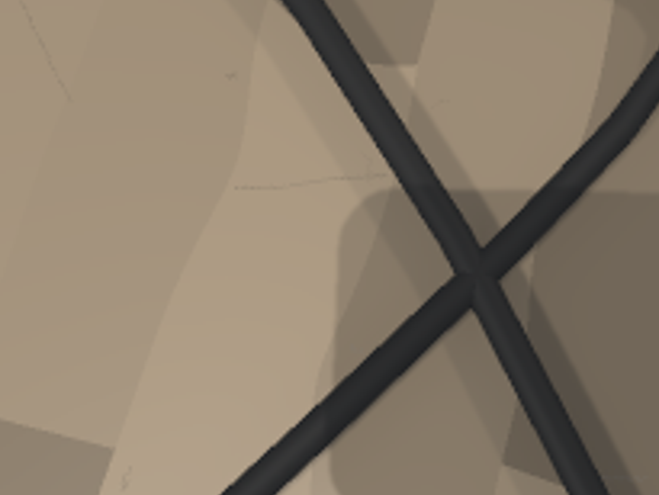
Quick one: depth of pixel [634, 143]?
(A) 34.7 cm (B) 73.5 cm (C) 16.4 cm (D) 7.7 cm
(C)
What's the z-distance of pixel [602, 451] from the camera?
(A) 28.8 cm (B) 104.0 cm (C) 54.8 cm (D) 15.2 cm
(D)
Find the distance between pixel [303, 91] and the camera.
(A) 9.2 cm (B) 17.0 cm
(B)
Tell me the distance from the viewpoint to pixel [332, 175].
(A) 7.3 cm (B) 24.9 cm (C) 11.0 cm (D) 16.6 cm
(D)
